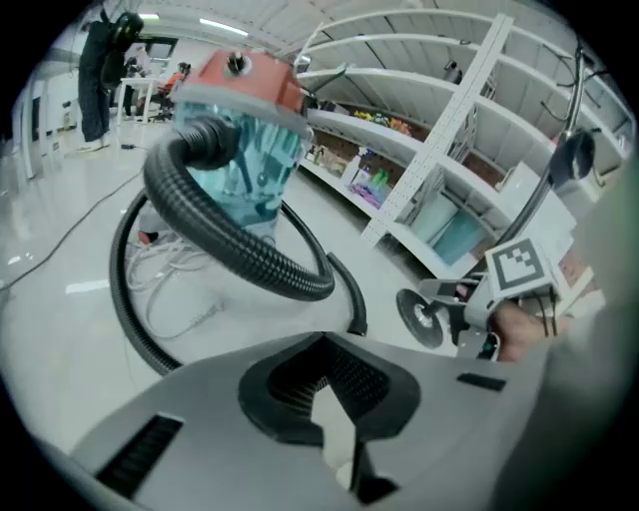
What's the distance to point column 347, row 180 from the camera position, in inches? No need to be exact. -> 42
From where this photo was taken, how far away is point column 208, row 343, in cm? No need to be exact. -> 21
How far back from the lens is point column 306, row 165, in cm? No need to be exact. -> 115
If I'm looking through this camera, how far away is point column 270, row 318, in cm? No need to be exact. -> 31
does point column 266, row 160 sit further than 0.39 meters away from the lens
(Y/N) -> N
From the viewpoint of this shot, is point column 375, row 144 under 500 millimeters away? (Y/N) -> N
